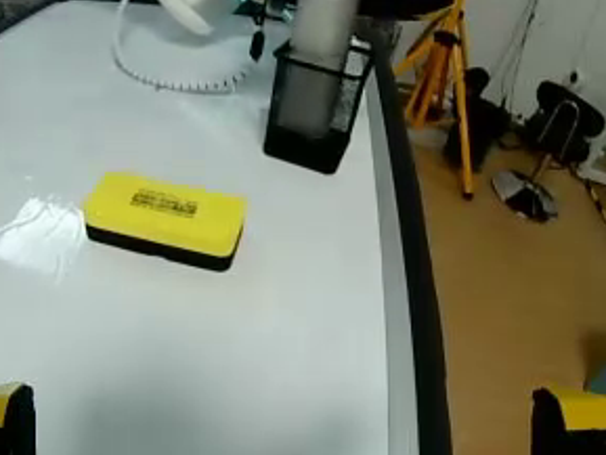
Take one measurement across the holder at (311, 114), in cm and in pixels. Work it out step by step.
True span ≈ 7.2 cm
Edge pixels: (274, 97), (357, 108)
Span in the image = √((357 - 274)² + (108 - 97)²) = 84 px
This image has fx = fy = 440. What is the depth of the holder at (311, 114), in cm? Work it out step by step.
Depth = focal length · true span / span in the image = 440 · 7.2 / 84 = 37.7 cm
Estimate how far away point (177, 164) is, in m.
0.375
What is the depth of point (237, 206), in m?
0.306
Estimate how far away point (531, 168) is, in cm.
218.2
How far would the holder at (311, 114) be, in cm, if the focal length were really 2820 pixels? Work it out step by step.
Depth = focal length · true span / span in the image = 2820 · 7.2 / 84 = 241.7 cm
